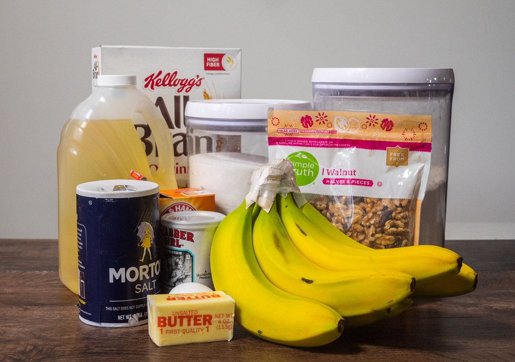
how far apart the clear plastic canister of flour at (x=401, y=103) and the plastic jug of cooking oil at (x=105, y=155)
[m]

approx. 0.333 metres

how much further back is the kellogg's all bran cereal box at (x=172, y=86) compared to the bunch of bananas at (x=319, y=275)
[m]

approx. 0.256 metres

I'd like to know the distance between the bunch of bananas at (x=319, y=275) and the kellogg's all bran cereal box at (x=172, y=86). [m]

approx. 0.370 metres

